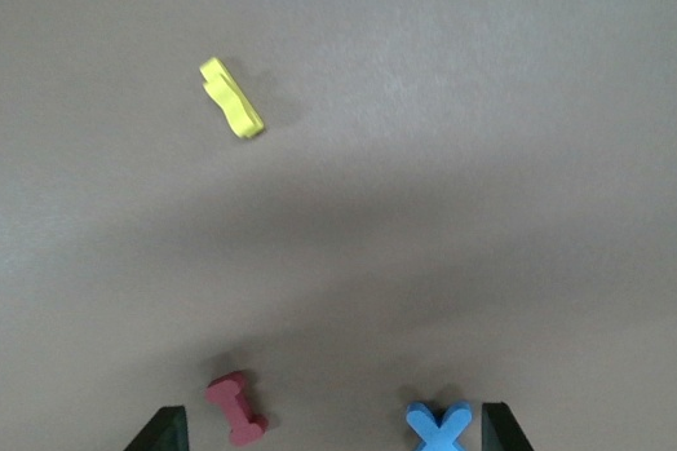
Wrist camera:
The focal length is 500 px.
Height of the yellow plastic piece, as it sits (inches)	0.6
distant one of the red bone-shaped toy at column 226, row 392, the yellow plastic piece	red bone-shaped toy
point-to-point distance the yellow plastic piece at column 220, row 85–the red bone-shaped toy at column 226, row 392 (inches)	5.1
